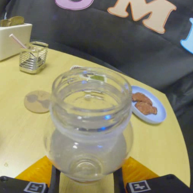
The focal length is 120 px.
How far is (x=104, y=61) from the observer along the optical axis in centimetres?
73.3

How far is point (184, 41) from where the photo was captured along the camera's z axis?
1.697 ft

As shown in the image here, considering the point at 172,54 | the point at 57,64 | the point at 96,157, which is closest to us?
the point at 96,157

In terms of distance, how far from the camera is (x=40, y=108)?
0.933ft

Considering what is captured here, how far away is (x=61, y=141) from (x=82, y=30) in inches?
29.22

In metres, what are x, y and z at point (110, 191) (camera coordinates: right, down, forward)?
(0.031, 0.211, 0.175)

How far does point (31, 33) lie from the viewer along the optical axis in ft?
2.262

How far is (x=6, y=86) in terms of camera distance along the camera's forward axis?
0.974ft

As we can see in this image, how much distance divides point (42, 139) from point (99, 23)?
0.694 meters

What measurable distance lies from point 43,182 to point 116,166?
5.9 cm

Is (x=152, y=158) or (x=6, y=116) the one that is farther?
(x=152, y=158)

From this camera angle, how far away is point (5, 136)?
0.194m

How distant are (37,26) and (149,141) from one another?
0.956 meters

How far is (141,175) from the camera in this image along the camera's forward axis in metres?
0.081

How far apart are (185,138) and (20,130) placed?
0.977 meters

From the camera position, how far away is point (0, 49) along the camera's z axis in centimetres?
34.1

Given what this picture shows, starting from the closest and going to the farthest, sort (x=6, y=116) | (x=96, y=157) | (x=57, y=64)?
(x=96, y=157)
(x=6, y=116)
(x=57, y=64)

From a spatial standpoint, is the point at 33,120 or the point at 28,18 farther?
the point at 28,18

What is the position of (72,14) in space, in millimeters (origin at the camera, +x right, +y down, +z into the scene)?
(-130, -563, 579)

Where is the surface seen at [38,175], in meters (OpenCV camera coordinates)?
(-0.048, 0.075, 0.076)

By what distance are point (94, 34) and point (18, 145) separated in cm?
70.4

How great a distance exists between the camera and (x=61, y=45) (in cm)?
72.5

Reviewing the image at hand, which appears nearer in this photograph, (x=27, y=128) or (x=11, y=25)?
(x=27, y=128)
